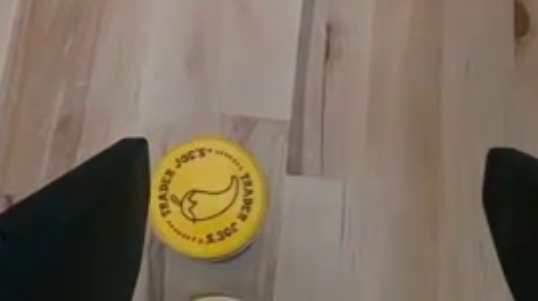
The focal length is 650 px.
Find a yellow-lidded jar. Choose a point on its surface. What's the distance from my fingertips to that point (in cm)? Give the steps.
Where the fingertips would meet: at (324, 172), depth ~ 10.9 cm
Yellow-lidded jar: at (207, 197), depth ~ 26.0 cm
Ahead = object depth - fingertip depth = 26.0 - 10.9 = 15.1 cm
Right of the fingertips ~ -3.2 cm
Down from the fingertips ~ 3.6 cm
Total distance = sqrt(ahead**2 + right**2 + down**2) = sqrt(15.1**2 + (-3.2)**2 + 3.6**2) = 15.8 cm
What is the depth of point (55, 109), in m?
0.381
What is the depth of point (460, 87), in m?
0.389
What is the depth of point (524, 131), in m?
0.382
